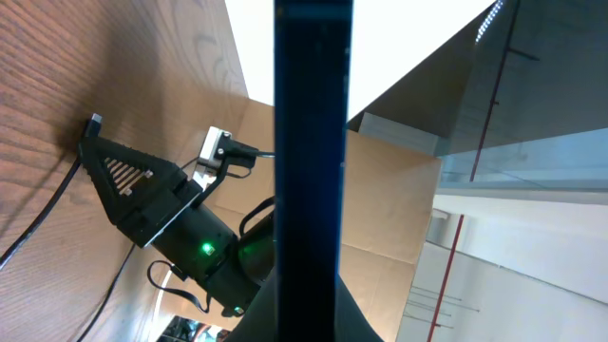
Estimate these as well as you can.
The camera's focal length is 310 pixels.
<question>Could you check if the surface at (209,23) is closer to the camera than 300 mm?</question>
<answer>no</answer>
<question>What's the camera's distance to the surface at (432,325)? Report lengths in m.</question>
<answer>It's roughly 3.144 m from the lens.</answer>
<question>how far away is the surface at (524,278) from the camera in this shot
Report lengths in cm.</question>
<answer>Roughly 251.6 cm from the viewpoint.</answer>
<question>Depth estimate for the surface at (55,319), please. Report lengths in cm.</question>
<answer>Its depth is about 32.5 cm.</answer>
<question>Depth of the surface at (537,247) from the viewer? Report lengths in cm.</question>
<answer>Looks like 234.6 cm.</answer>
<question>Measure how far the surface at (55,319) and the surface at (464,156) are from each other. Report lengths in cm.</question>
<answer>335.5 cm</answer>
